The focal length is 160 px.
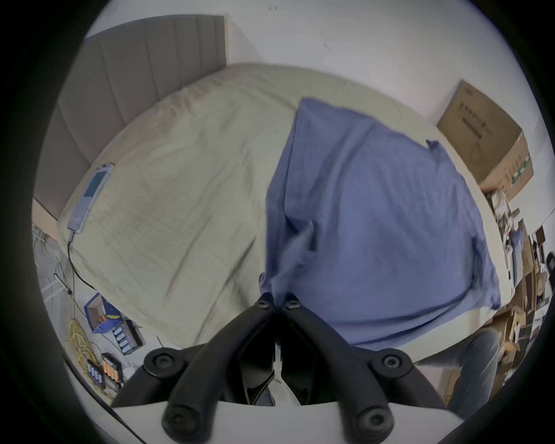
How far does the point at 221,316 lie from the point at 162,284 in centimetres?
7.0

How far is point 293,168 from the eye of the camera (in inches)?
8.60

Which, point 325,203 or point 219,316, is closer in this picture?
point 219,316

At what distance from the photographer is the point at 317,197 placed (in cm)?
19.8

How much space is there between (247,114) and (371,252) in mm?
334

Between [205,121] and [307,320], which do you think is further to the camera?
[205,121]

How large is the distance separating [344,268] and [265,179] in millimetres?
144

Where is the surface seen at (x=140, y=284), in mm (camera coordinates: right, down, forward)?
(-150, 67, 129)

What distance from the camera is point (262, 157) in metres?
0.225

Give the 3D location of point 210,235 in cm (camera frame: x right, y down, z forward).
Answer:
(-7.1, 1.4, 16.3)

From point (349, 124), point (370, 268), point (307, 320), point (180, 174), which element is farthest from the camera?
point (349, 124)

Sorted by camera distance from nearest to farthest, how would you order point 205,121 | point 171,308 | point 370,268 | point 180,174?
point 171,308 < point 370,268 < point 180,174 < point 205,121

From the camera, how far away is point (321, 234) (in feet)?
0.583

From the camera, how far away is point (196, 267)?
14.6 cm

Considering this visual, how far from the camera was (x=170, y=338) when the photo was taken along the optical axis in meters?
0.111

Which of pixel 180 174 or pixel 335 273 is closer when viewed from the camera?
pixel 335 273

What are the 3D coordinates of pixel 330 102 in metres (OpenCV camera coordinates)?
(0.152, -0.346, 0.372)

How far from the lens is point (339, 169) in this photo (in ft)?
0.729

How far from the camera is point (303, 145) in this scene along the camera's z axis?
245 mm

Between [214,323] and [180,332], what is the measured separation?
0.125ft

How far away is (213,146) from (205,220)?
5.32 inches

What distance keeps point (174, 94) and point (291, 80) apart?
42.5 cm

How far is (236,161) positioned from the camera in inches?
8.53
